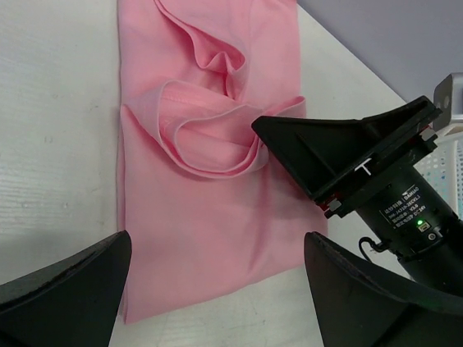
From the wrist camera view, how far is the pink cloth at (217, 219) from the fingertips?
About 0.143 metres
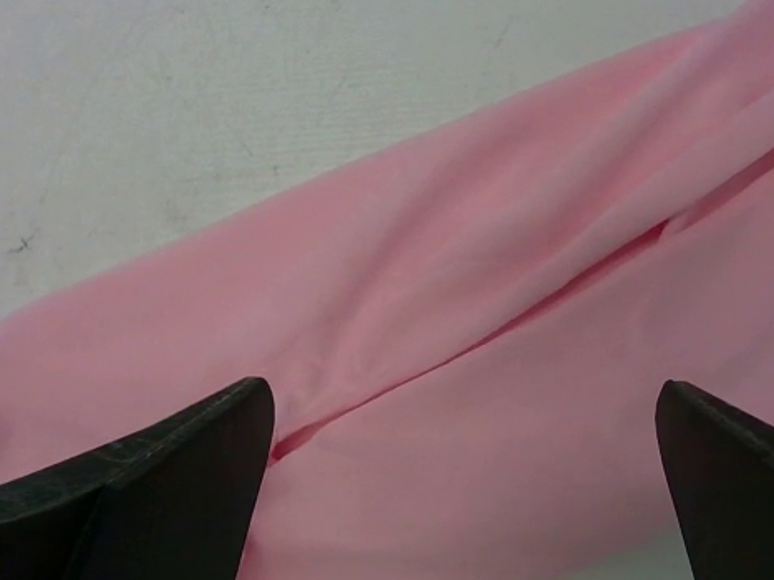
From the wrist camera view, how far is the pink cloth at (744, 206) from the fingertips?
About 0.211 metres
